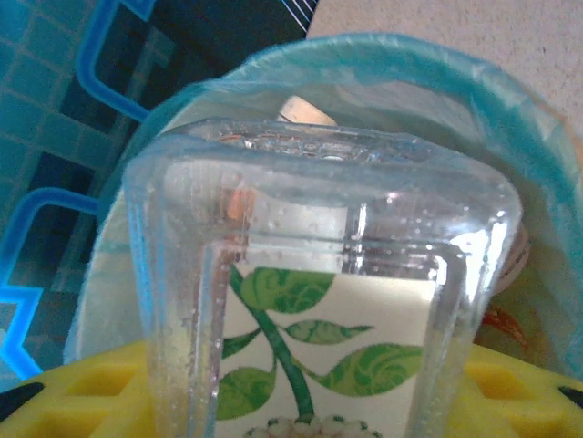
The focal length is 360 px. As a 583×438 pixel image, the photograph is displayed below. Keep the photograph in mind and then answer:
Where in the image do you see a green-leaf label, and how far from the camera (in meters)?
(319, 356), 0.056 meters

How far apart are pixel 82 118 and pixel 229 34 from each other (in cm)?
22.9

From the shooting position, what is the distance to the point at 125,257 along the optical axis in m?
0.23

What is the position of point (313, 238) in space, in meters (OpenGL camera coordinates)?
(0.003, -0.003, -0.056)

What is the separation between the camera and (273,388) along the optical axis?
56 mm

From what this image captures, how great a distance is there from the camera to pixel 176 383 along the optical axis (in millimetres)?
61

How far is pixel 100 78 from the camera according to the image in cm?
36.2

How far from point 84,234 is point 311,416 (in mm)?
397

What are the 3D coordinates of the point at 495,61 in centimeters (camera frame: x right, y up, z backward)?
(24.5, 18.9, -42.3)

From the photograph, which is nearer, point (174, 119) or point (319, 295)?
point (319, 295)

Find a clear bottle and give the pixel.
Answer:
(319,274)

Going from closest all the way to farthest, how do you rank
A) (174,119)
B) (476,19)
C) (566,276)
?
1. (566,276)
2. (174,119)
3. (476,19)

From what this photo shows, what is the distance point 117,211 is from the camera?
22.9cm

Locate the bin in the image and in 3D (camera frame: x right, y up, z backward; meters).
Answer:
(437, 59), at (0.057, 0.062, -0.138)

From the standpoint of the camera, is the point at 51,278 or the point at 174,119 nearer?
the point at 174,119

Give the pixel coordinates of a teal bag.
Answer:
(537, 182)

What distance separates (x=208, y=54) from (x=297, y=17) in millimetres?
202

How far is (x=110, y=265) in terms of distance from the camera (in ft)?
0.74

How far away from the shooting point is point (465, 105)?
0.462ft

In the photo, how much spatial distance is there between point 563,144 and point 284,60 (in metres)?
0.14

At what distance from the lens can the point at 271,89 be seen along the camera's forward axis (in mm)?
204
